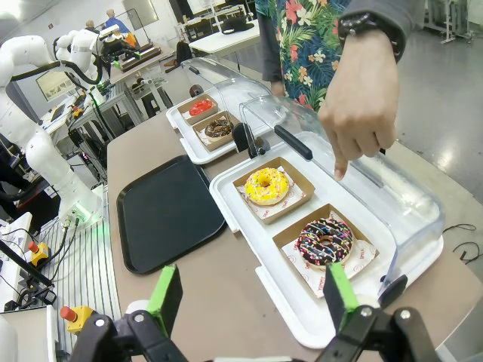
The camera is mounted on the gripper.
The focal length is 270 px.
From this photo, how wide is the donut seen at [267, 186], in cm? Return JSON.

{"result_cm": 9.3}

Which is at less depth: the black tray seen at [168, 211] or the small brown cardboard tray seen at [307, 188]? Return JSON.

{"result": "small brown cardboard tray"}

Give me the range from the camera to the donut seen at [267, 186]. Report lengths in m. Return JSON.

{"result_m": 0.587}

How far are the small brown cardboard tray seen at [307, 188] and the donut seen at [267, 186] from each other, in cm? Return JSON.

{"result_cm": 8.9}

